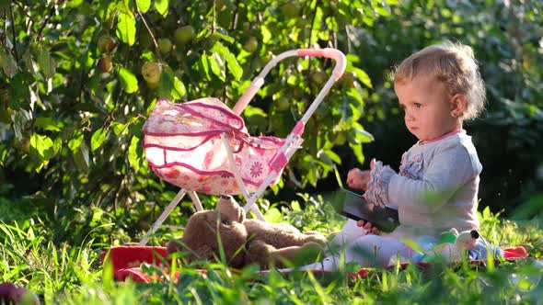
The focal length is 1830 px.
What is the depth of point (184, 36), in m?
6.64
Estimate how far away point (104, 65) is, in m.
6.33
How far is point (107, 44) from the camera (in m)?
6.34
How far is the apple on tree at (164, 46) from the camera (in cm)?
665.6
